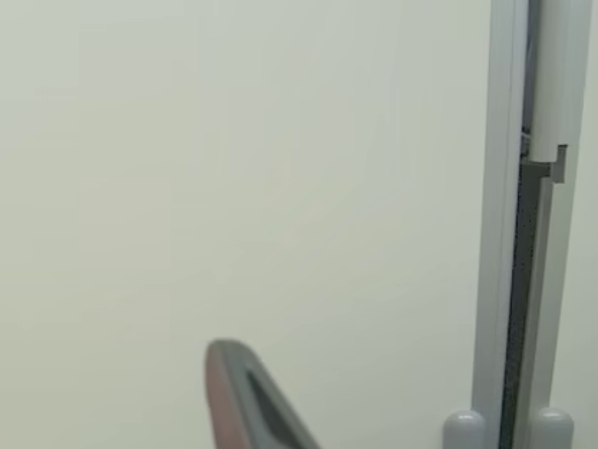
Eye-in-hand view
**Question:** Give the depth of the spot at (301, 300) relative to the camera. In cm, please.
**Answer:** 73.0 centimetres

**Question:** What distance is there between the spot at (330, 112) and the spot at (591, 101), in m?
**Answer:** 0.216 metres

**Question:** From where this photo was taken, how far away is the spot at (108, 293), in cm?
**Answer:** 70.5 centimetres

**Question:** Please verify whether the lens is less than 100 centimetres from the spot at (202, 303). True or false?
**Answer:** true

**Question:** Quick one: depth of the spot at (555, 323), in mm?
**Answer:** 764 millimetres

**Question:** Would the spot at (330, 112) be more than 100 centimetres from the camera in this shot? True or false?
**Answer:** false

